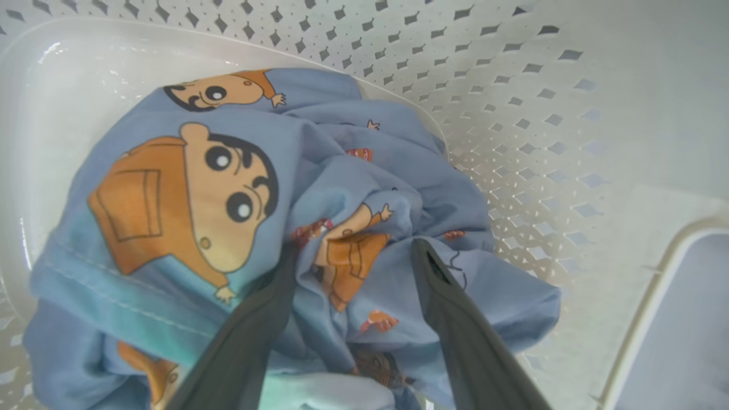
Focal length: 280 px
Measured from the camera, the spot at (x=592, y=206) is 10.2cm away.
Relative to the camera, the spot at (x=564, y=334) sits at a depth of 11.6cm.
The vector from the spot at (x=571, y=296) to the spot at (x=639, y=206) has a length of 4.4cm.
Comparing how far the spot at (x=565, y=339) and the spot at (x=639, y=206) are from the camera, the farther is the spot at (x=565, y=339).
